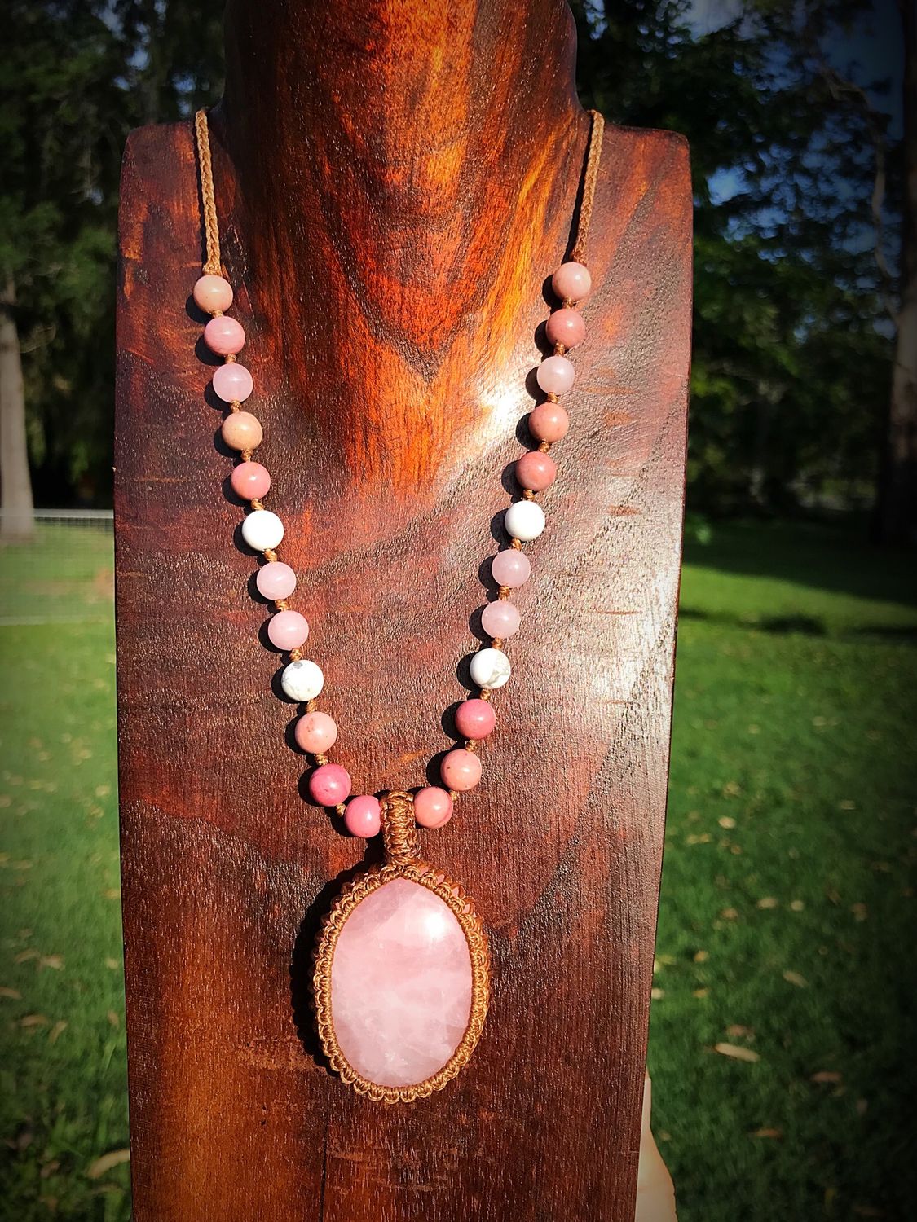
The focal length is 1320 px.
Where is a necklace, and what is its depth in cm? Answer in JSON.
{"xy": [398, 902], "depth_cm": 28.3}
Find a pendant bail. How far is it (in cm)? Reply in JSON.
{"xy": [398, 828], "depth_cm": 28.7}
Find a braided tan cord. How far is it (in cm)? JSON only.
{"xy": [207, 195], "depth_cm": 30.2}
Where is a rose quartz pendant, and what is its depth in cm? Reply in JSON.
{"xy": [400, 972], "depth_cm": 28.3}
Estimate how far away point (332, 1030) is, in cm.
28.2
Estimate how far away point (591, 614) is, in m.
0.300
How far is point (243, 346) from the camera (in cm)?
30.3
